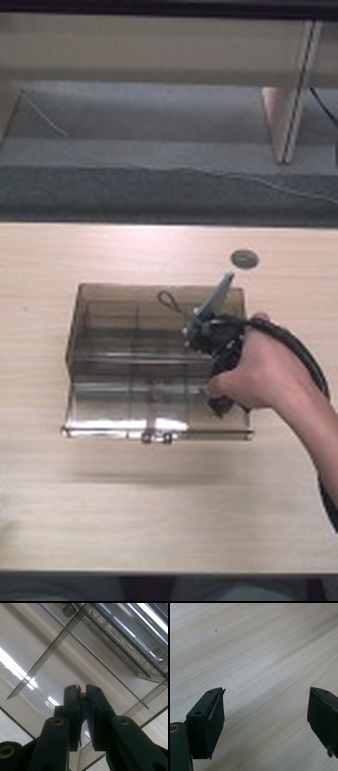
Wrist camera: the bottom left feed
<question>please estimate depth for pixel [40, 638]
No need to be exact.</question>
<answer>about 0.17 metres</answer>
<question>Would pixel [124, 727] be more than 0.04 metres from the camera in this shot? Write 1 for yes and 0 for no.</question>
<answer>1</answer>
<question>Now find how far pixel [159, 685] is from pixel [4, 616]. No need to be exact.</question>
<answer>about 0.18 metres</answer>
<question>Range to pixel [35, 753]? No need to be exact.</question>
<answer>about 0.05 metres</answer>
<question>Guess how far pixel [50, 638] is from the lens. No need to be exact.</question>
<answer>about 0.17 metres</answer>
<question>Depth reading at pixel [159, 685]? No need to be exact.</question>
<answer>about 0.11 metres</answer>
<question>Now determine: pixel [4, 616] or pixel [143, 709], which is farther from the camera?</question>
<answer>pixel [4, 616]</answer>
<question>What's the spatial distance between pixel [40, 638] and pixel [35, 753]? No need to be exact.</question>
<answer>about 0.15 metres</answer>
